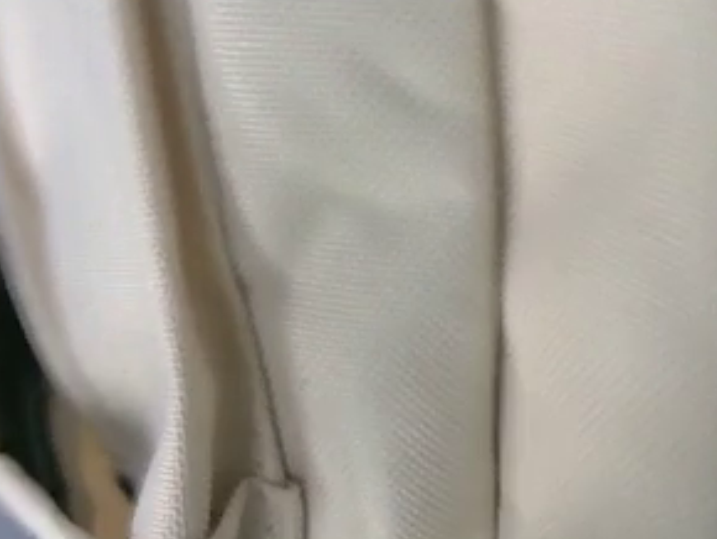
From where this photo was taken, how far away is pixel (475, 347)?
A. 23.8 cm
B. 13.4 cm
B.
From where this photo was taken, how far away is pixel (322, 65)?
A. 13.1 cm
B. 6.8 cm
A.
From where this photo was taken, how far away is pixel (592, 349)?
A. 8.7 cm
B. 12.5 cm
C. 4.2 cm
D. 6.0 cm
B.
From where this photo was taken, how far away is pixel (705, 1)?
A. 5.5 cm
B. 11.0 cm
B.
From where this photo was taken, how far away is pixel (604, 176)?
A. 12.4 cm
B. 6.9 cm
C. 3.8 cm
A.
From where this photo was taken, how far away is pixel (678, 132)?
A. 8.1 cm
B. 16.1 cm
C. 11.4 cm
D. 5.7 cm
C.
